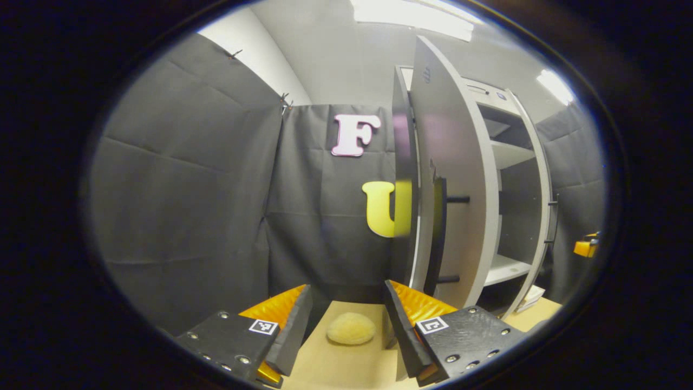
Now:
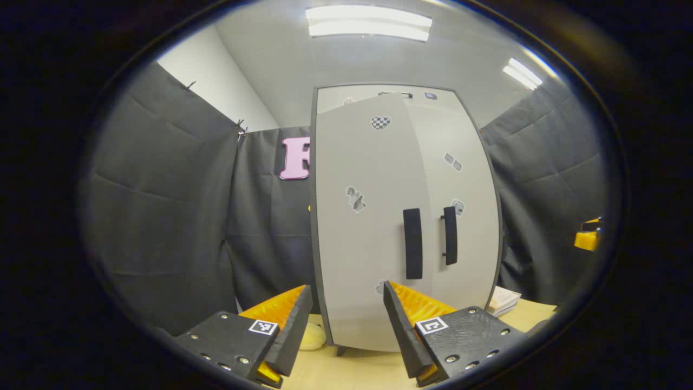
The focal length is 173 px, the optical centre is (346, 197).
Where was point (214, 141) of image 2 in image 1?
[259, 111]
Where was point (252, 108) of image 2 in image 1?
[291, 85]
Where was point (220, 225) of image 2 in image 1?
[261, 200]
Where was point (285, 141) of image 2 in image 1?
[337, 117]
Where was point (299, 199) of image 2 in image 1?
[352, 177]
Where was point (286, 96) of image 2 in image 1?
[326, 75]
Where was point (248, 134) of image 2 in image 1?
[294, 107]
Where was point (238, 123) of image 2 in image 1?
[283, 96]
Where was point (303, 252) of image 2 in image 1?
[353, 235]
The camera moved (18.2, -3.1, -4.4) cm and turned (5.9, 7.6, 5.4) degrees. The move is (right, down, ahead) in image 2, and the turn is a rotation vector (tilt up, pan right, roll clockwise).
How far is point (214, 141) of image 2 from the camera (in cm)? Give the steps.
Same point in image 1: (259, 111)
Lens distortion: too large to triangulate
Depth by eye ≈ 80.3 cm
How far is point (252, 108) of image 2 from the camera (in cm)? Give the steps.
Same point in image 1: (291, 85)
Lens distortion: too large to triangulate
Depth by eye ≈ 204.9 cm
